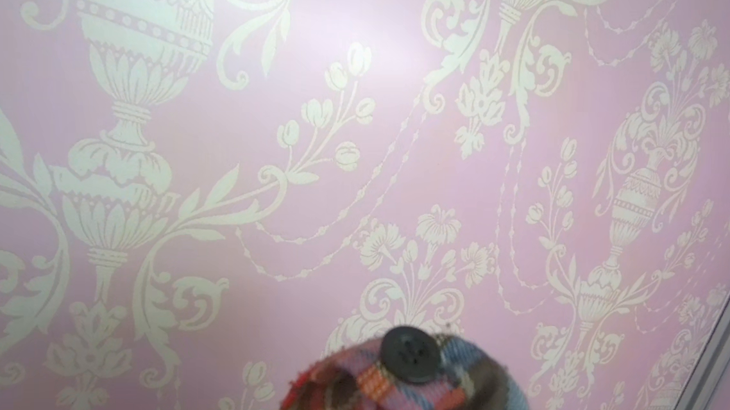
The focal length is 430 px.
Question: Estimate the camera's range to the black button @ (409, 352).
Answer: 3.5 in

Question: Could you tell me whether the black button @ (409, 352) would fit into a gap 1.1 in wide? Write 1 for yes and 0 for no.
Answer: 1

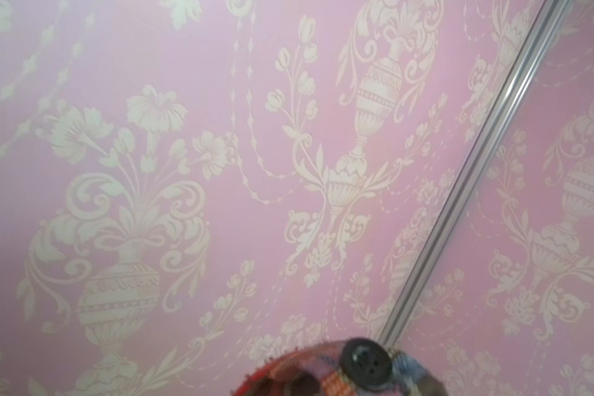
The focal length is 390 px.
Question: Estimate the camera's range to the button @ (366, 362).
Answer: 3.4 in

